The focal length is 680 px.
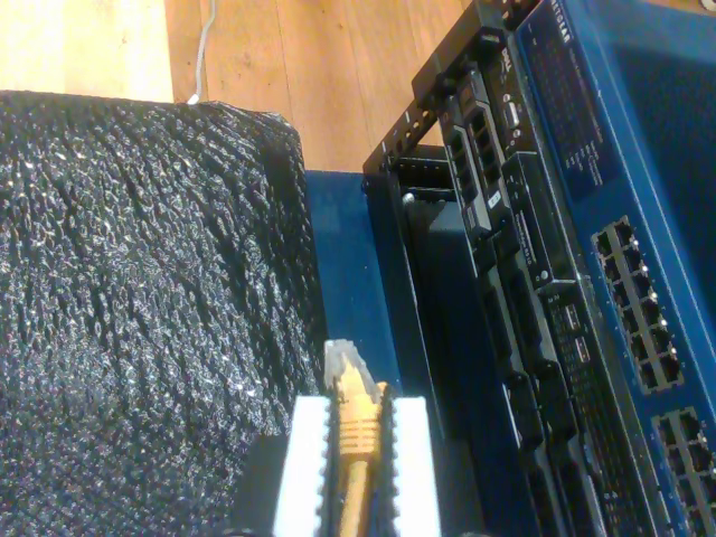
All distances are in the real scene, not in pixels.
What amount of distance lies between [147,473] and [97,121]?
0.778 feet

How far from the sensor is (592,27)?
1.277ft

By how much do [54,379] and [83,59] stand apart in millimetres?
318

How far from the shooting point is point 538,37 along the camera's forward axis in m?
0.41

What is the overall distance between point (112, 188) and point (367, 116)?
1.38m

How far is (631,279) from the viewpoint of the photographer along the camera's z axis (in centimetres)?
35.0

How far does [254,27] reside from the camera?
173.9 centimetres

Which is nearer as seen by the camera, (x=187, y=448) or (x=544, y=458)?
(x=544, y=458)

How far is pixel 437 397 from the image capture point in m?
0.53

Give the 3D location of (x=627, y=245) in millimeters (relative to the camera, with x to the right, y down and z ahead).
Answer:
(134, -10, 353)

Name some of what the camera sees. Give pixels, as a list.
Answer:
- cable [356,446]

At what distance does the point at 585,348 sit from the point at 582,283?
0.04m

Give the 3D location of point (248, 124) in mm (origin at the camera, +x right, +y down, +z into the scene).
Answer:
(-90, -109, 526)

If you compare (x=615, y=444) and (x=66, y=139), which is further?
(x=66, y=139)

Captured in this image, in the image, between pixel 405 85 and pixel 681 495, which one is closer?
pixel 681 495

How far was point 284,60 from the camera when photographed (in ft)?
5.71

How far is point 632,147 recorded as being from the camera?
0.36 meters

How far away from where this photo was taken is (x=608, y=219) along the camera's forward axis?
1.197 feet
